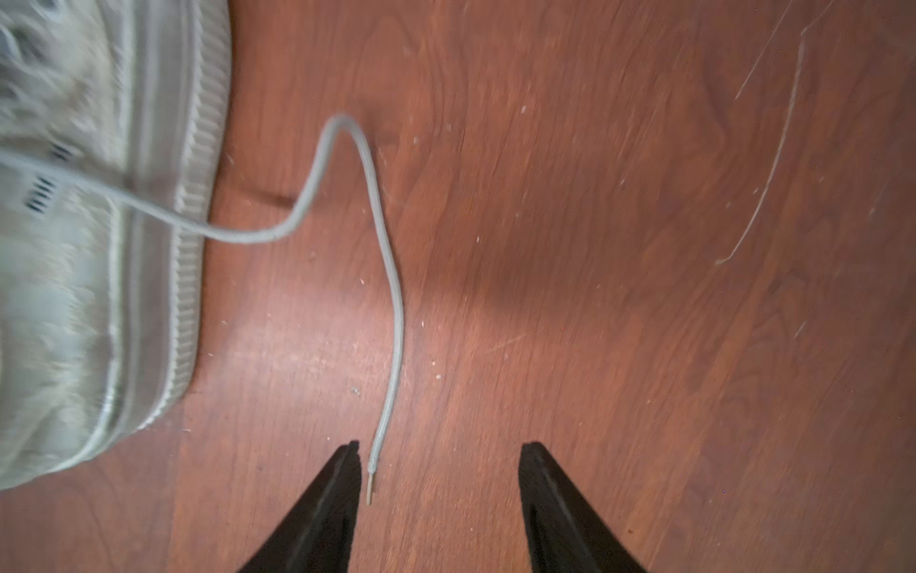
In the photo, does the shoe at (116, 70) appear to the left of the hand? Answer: Yes.
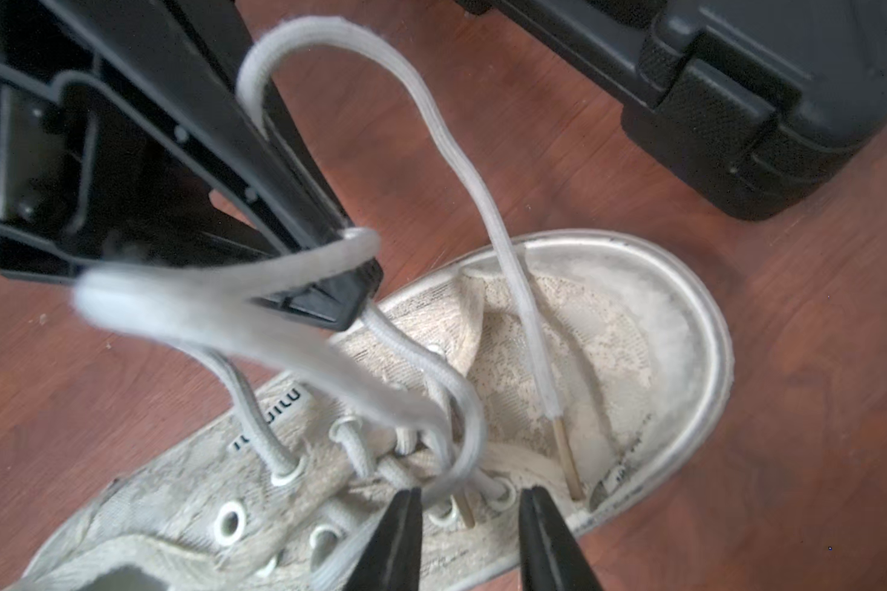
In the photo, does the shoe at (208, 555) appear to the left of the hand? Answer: Yes.
